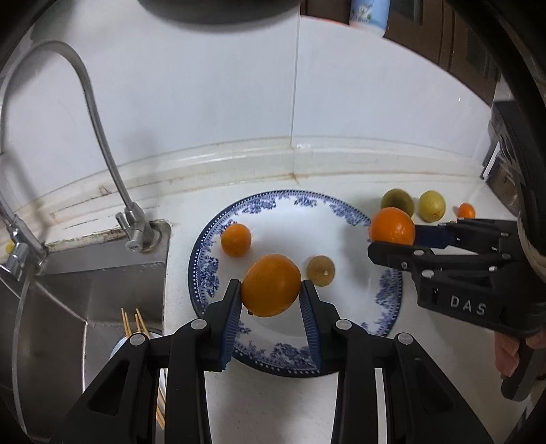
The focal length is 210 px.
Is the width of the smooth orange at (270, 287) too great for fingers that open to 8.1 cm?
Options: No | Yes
No
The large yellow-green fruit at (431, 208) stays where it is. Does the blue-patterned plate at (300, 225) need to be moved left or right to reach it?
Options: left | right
right
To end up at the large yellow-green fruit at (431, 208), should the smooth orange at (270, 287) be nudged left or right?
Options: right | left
right
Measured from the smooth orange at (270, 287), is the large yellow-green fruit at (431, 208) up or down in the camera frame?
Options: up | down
up
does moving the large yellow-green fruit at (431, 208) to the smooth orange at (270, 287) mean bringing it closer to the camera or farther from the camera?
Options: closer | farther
closer
